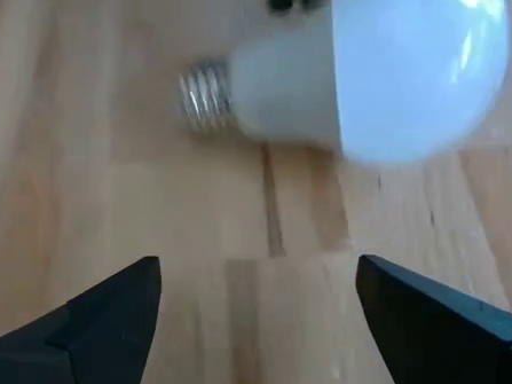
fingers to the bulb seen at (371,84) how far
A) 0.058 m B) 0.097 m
A
